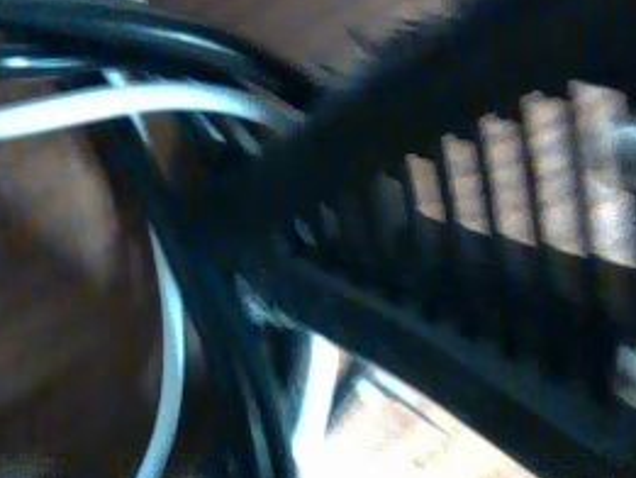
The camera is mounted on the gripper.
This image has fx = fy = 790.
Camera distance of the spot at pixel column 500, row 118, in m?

0.073 m

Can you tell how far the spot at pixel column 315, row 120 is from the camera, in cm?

9.0 cm

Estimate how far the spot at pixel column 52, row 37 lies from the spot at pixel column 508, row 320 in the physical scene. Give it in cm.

6.5 cm

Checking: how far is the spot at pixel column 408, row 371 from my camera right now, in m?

0.092 m

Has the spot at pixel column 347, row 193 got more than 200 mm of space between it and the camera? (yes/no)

No

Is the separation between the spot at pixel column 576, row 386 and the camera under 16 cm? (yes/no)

Yes

